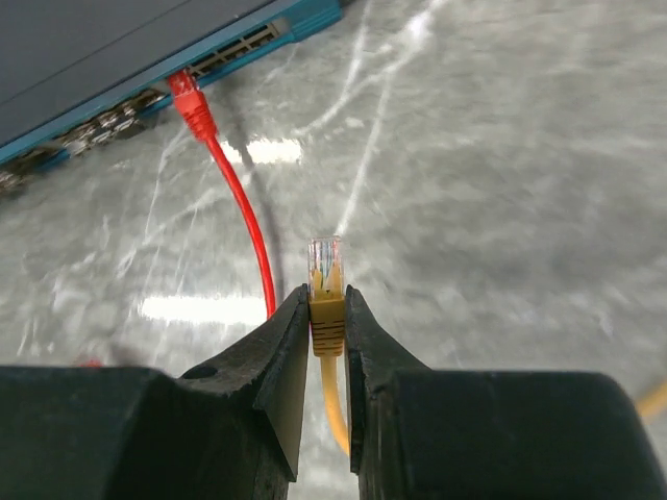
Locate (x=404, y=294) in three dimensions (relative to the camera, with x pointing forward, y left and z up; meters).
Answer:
(0.230, -0.036, -0.026)

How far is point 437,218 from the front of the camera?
0.728ft

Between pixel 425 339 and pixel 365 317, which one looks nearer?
pixel 365 317

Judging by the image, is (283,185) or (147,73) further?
(283,185)

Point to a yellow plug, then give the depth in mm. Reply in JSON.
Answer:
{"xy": [326, 279], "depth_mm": 140}

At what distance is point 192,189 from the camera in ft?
0.753

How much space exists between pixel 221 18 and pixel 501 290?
0.192m

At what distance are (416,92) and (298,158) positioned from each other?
0.071 meters

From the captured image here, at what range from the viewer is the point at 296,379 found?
0.101 metres

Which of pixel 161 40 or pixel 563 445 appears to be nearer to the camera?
pixel 563 445

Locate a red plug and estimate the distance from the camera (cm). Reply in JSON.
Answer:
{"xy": [188, 99], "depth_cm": 19.1}

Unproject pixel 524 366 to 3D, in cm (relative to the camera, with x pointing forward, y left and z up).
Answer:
(23.2, -10.4, -6.8)

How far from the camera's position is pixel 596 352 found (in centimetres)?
22.7

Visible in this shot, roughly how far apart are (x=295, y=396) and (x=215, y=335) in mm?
159

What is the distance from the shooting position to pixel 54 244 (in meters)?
0.241

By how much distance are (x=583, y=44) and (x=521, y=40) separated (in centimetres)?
3.0

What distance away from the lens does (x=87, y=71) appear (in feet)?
0.592

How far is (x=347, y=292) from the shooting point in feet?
0.448

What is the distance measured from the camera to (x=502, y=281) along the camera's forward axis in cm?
22.5
